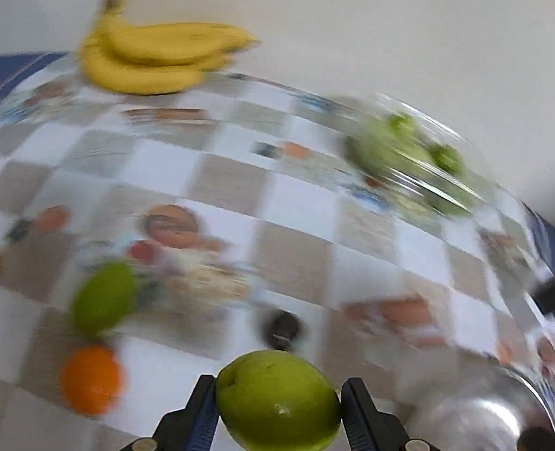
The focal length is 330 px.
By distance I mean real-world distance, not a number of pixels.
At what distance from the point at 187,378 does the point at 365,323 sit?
5.61 inches

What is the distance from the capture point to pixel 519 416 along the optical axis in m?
0.216

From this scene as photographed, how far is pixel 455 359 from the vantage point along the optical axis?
0.817ft

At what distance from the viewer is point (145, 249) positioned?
0.237 metres

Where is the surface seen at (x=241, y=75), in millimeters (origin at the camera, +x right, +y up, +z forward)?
(-50, 220, 443)

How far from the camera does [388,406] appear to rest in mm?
208

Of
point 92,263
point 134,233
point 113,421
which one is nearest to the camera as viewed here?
point 113,421

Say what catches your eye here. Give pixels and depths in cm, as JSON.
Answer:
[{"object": "green mango", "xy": [104, 297], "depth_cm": 17.5}, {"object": "dark fruit", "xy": [283, 327], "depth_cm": 20.7}, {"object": "green apple", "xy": [279, 406], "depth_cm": 9.1}, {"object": "checked cloth", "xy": [297, 251], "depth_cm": 27.1}]

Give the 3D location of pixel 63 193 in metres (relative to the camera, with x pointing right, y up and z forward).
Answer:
(-0.187, 0.038, 0.249)

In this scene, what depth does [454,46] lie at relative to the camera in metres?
0.360

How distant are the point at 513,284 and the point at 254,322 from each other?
0.338 meters

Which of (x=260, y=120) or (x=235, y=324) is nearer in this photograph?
(x=235, y=324)

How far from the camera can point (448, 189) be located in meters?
0.338

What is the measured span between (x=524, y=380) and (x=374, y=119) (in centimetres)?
31.8

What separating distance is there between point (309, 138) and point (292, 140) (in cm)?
2.5

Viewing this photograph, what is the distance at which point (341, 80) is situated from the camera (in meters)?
0.436

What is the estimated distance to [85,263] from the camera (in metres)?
0.217

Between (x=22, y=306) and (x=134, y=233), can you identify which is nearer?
(x=22, y=306)
